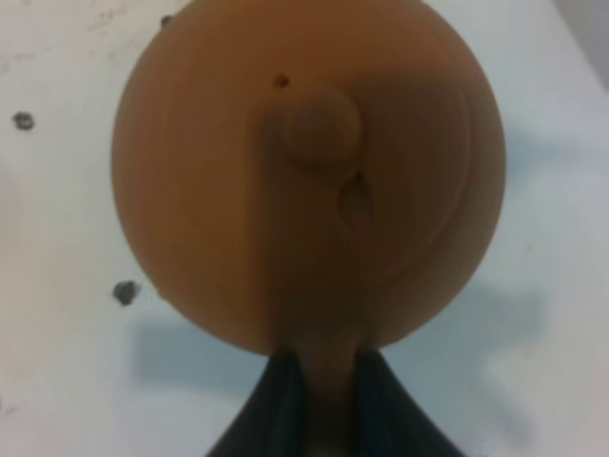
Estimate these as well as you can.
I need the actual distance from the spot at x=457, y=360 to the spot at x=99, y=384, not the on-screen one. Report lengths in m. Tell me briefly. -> The spot at x=457, y=360 and the spot at x=99, y=384 are 0.163 metres apart.
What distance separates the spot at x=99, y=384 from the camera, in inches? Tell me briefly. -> The spot at x=99, y=384 appears at a camera distance of 8.8 inches.
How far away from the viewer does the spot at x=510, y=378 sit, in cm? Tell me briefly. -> From the viewpoint of this photo, the spot at x=510, y=378 is 29.1 centimetres away.
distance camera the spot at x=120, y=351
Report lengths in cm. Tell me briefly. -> The estimated depth of the spot at x=120, y=351 from the camera is 22.9 centimetres.
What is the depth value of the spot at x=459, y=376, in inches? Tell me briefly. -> Looking through the camera, the spot at x=459, y=376 is about 11.1 inches away.
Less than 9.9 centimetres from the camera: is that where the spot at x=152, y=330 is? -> no
